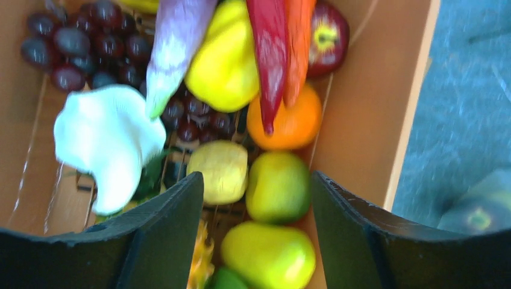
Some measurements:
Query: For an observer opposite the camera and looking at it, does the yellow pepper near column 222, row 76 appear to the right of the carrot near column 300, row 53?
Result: yes
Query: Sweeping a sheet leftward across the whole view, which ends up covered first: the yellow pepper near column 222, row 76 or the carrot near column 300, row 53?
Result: the carrot
